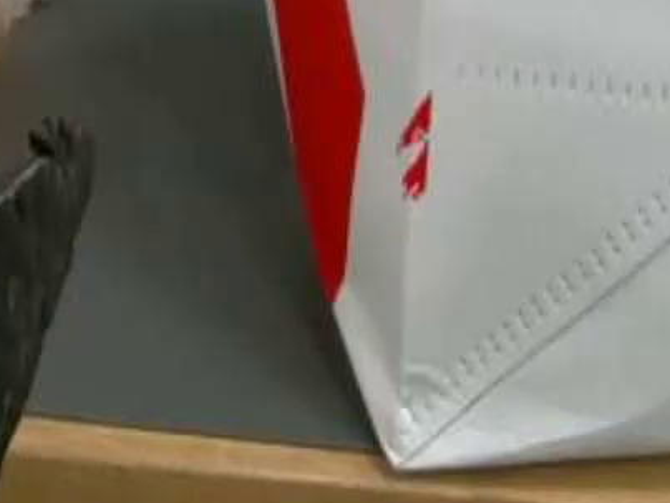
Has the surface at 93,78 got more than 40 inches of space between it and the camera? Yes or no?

no

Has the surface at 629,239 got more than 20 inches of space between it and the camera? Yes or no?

no

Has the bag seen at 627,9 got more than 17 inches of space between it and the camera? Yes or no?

no

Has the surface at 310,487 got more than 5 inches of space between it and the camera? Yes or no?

yes

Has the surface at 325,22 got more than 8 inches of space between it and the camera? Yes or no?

yes

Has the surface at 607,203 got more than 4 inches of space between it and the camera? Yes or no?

yes

